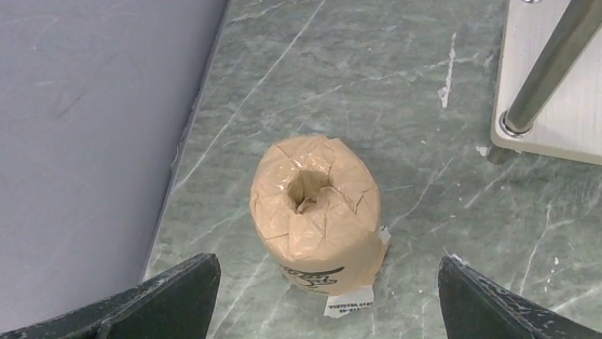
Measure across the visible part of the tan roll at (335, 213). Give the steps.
Real size: about 9.6 cm
Edge pixels: (255, 225), (379, 207)
Apparent size = sqrt((379 - 255)^2 + (225 - 207)^2) = 125 px
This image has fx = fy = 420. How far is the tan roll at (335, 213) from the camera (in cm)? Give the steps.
Depth = focal length * real size / apparent size = 420 * 9.6 / 125 = 32.3 cm
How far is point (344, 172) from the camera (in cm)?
33.0
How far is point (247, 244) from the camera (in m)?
0.43
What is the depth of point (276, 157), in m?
0.34
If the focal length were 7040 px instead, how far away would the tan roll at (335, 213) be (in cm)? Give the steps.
Depth = focal length * real size / apparent size = 7040 * 9.6 / 125 = 540.7 cm
